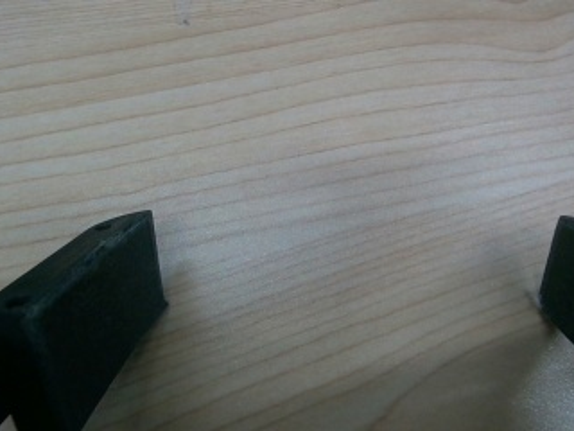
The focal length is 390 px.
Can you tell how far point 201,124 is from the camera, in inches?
4.8
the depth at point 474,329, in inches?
3.6
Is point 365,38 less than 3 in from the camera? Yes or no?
No.
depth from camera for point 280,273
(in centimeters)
10.2
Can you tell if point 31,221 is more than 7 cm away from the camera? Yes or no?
Yes.
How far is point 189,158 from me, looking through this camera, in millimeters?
118
